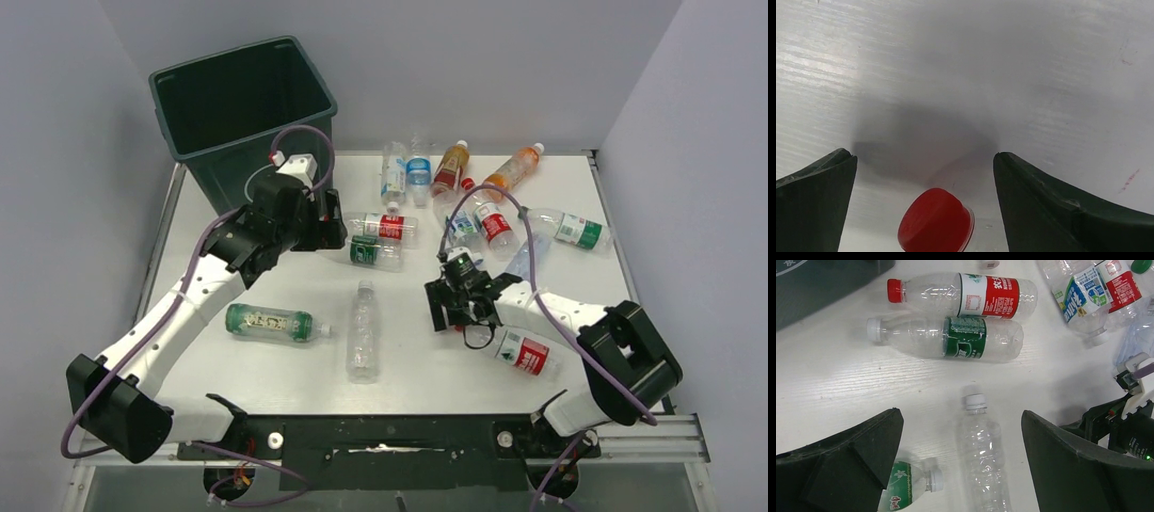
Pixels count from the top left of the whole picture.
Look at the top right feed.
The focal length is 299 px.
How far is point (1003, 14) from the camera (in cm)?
13.1
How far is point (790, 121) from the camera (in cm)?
15.2
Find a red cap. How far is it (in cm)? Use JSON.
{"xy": [936, 227], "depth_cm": 13.5}
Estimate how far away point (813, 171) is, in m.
0.108
